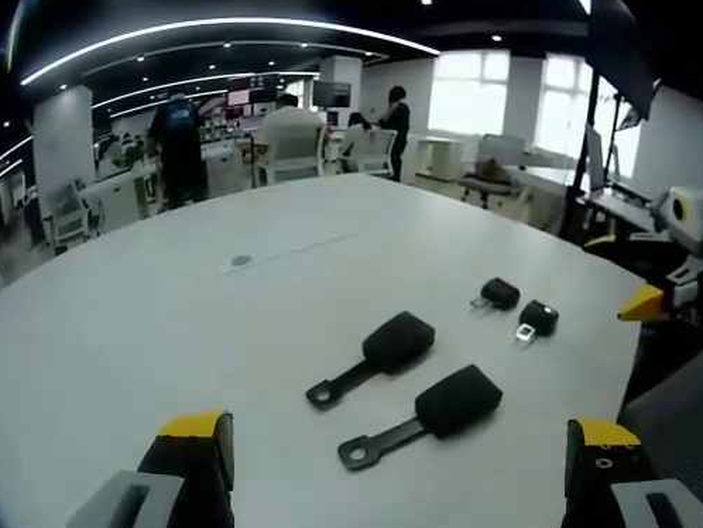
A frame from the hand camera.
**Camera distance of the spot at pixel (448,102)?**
489.4 centimeters, roughly.

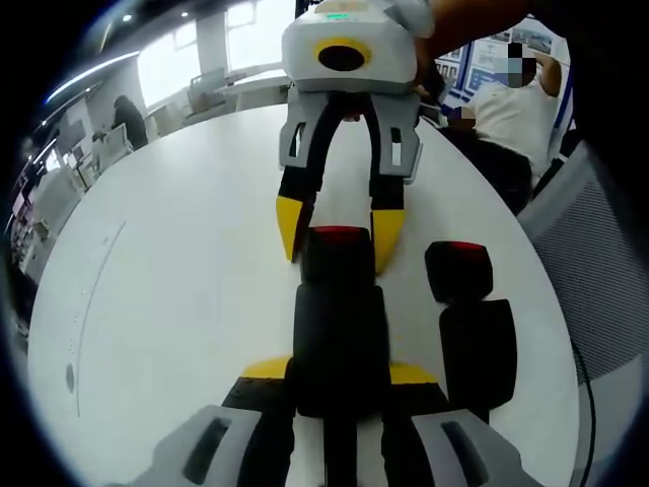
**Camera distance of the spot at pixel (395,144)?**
12.7 centimeters, roughly.

